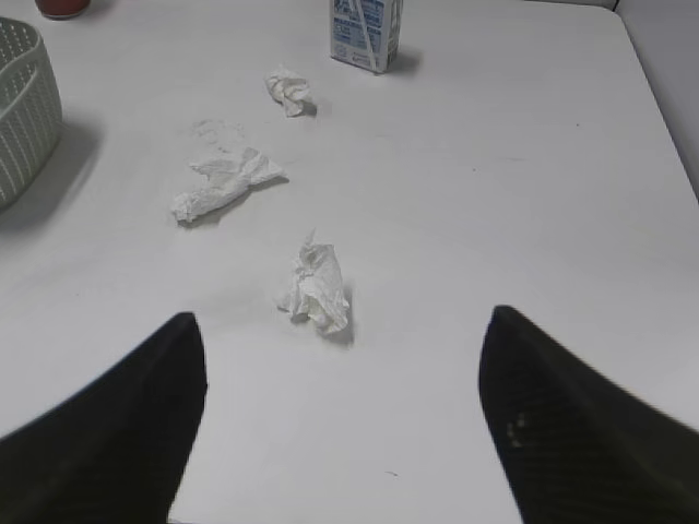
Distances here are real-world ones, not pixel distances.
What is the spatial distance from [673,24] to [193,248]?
0.478 m

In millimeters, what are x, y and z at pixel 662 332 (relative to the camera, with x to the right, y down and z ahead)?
(203, 59, 353)

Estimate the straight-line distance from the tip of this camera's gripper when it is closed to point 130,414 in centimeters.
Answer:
5.1

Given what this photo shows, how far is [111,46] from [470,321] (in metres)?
0.436

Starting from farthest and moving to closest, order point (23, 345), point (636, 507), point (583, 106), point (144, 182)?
point (583, 106) > point (144, 182) > point (23, 345) > point (636, 507)

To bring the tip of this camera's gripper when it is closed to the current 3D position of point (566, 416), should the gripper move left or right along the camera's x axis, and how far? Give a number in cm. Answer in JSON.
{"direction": "right", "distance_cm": 3.4}

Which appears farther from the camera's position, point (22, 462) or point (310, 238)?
point (310, 238)

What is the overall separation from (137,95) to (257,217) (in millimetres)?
187

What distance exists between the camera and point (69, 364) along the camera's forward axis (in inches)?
12.82

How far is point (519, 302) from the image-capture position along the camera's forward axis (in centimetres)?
36.3

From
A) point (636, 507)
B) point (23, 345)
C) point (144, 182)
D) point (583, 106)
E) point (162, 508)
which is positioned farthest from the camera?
point (583, 106)

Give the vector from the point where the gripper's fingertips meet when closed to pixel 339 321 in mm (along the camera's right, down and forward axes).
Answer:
(-7, 23, 209)

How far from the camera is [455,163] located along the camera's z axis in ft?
1.458

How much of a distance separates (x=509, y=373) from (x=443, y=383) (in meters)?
0.231

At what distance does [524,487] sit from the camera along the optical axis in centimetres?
10.0

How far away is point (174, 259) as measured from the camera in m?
0.376

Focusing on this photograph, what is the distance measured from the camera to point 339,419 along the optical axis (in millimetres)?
309

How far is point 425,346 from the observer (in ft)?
1.117

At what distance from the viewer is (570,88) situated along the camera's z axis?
0.510 m

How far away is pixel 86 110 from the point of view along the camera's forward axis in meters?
0.471

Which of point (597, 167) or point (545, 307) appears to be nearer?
point (545, 307)

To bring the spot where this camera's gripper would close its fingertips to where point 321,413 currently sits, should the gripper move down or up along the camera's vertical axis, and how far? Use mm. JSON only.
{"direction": "down", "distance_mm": 74}

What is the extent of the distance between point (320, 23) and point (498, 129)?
0.752 feet

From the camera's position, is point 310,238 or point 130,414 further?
point 310,238

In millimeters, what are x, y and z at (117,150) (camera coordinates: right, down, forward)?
(-192, -76, 442)

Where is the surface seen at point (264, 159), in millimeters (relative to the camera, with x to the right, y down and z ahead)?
(-69, -66, 426)

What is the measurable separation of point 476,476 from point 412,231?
0.172 m
